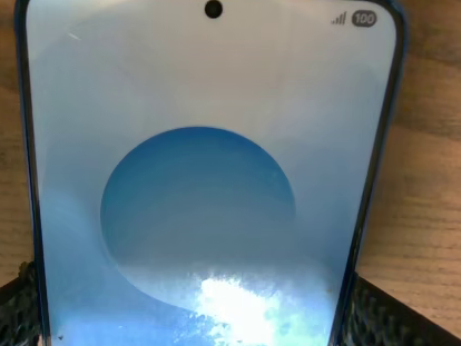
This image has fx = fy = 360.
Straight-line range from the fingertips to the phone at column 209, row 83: 56 millimeters.
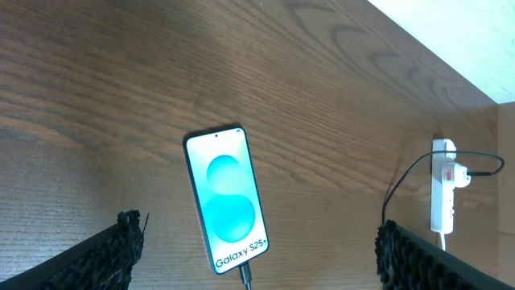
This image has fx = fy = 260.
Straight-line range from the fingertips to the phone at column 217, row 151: 205 millimeters.
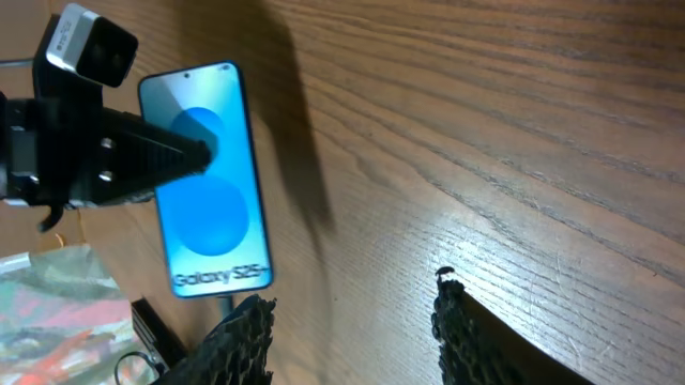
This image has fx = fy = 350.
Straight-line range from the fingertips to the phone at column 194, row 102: 197 millimeters.
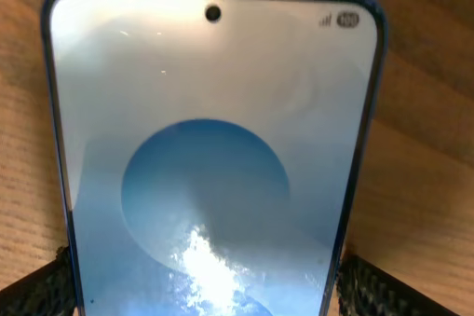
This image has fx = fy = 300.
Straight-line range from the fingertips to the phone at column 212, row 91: 58 millimeters.
